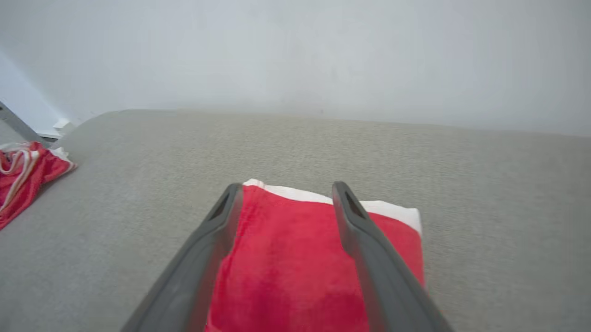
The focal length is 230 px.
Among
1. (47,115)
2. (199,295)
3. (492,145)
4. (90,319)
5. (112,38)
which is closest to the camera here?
(199,295)

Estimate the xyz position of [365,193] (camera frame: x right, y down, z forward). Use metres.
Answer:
(0.073, 0.010, 0.236)

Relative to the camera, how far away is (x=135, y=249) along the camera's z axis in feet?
0.76

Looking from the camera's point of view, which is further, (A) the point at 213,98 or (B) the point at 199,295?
(A) the point at 213,98

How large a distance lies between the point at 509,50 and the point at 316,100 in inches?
13.53

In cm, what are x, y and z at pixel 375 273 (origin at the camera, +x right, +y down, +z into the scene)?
(2.3, 2.6, 6.5)

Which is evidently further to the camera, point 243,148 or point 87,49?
point 87,49

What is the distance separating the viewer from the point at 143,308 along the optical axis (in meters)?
0.06

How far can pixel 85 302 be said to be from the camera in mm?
205

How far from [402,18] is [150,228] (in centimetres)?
47.9

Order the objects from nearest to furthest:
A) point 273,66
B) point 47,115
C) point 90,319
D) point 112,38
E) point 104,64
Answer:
point 90,319, point 273,66, point 112,38, point 104,64, point 47,115

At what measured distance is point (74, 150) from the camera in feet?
1.33

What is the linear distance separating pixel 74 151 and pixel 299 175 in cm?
44.1

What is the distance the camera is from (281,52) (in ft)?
1.49

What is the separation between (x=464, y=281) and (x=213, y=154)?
313 mm

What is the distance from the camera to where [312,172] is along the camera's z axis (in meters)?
0.27

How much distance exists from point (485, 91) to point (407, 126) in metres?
0.22

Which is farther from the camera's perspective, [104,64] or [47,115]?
[47,115]

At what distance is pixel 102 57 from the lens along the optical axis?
58.8 cm

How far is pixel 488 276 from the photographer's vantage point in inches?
6.65

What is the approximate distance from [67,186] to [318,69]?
1.564ft

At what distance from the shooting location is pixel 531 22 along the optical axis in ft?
1.01

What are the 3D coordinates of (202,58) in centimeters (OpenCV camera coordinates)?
(-21.5, -29.1, 51.1)
